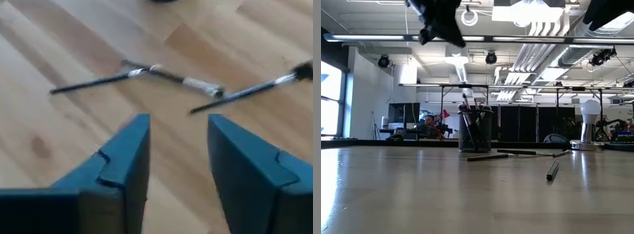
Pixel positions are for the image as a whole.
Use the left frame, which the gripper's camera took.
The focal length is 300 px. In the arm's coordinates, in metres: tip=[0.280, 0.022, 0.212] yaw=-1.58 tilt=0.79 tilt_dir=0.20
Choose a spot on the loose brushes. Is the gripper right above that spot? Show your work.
Loose brushes: at (200, 85)
Where the gripper would land: (209, 177)
Offset right in the picture ≈ -0.004 m
Offset up in the picture ≈ 0.103 m
Picture right, in the arm's axes = (cos(yaw), sin(yaw)) = (cos(-1.58), sin(-1.58)) = (-0.009, -1.000)
Picture up, in the arm's axes = (-sin(yaw), cos(yaw)) = (1.000, -0.009)
Move = offset right · picture right + offset up · picture up = -0.004 · (-0.009, -1.000) + 0.103 · (1.000, -0.009) = (0.103, 0.003) m
New position = tip + move = (0.280, 0.022) + (0.103, 0.003) = (0.383, 0.025) m
Length of the move = √(0.103² + 0.003²) = 0.103 m
Lined up (within 0.02 m)? 0.103 ≥ 0.02, so no
